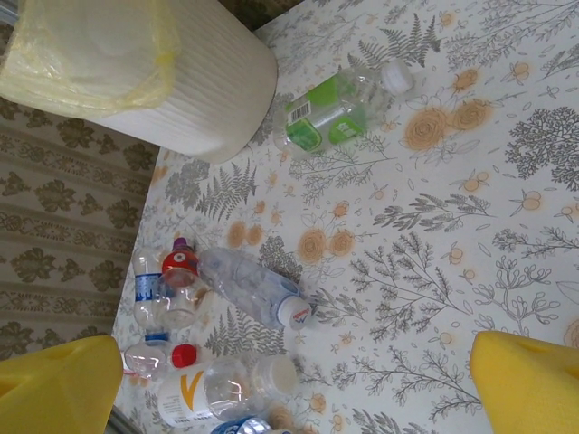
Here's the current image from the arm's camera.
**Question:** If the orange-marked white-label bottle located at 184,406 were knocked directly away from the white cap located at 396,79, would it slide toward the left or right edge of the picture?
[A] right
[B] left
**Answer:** B

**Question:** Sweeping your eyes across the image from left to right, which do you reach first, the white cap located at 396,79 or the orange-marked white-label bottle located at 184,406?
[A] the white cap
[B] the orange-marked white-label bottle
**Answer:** B

